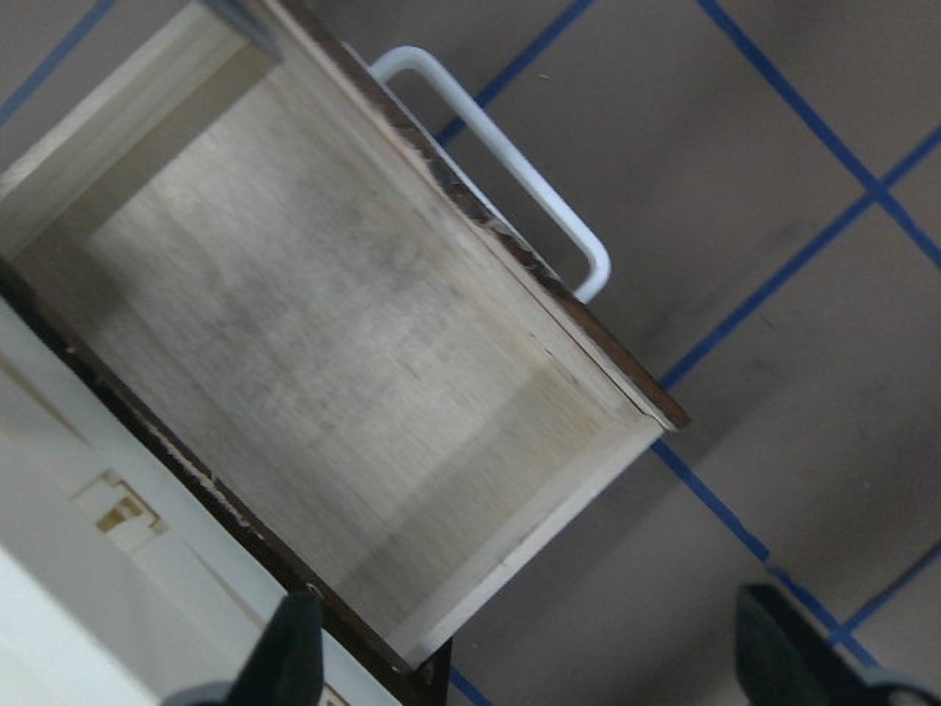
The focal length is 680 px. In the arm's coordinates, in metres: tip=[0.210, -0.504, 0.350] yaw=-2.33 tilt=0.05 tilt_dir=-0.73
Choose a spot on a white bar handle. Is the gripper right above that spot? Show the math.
White bar handle: pixel (400, 59)
Spot straight below the gripper: (499, 435)
Gap right in the picture ≈ -0.046 m
Gap up in the picture ≈ 0.200 m
Picture right, in the arm's axes = (cos(yaw), sin(yaw)) = (cos(-2.33), sin(-2.33)) = (-0.688, -0.725)
Picture up, in the arm's axes = (-sin(yaw), cos(yaw)) = (0.725, -0.688)
Move = gap right · picture right + gap up · picture up = -0.046 · (-0.688, -0.725) + 0.200 · (0.725, -0.688) = (0.177, -0.104) m
Goal = tip + move = (0.210, -0.504) + (0.177, -0.104) = (0.387, -0.608) m
Length of the move = √(0.177² + (-0.104)²) = 0.205 m
Lined up (within 0.02 m)? 0.205 ≥ 0.02, so no
